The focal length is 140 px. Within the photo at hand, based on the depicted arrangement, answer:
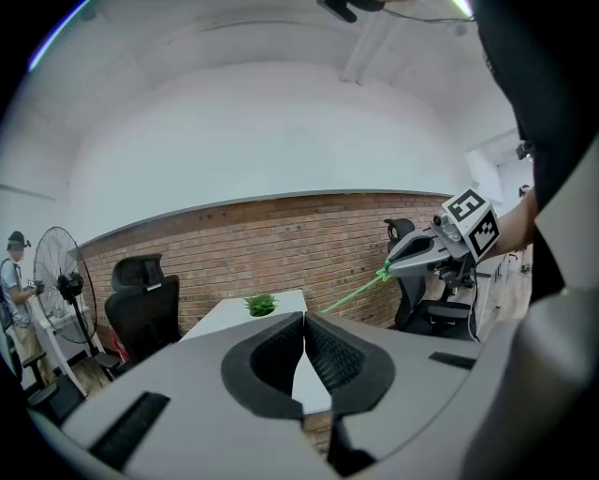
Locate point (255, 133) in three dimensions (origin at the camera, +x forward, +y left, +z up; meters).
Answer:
(0.858, 0.333, 0.778)

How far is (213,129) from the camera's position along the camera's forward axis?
81.1 cm

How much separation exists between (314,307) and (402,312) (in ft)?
2.18

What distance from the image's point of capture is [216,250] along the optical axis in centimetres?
95.8

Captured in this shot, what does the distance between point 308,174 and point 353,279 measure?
2.956 ft

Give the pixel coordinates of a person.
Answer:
(15, 291)

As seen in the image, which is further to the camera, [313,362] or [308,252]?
[308,252]

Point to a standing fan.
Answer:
(66, 280)

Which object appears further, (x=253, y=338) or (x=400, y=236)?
(x=400, y=236)

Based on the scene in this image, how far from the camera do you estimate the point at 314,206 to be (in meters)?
1.08

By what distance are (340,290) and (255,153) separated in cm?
122.6

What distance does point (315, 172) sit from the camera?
3.062 feet

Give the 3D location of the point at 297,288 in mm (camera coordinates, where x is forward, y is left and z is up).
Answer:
(1053, 29, -367)

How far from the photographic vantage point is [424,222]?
128.3 cm

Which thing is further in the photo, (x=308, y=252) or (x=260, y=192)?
(x=308, y=252)

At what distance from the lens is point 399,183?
1.06 m

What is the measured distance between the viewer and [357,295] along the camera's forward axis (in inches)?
44.43

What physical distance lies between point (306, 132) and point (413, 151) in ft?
3.77

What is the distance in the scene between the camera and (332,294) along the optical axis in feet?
3.60
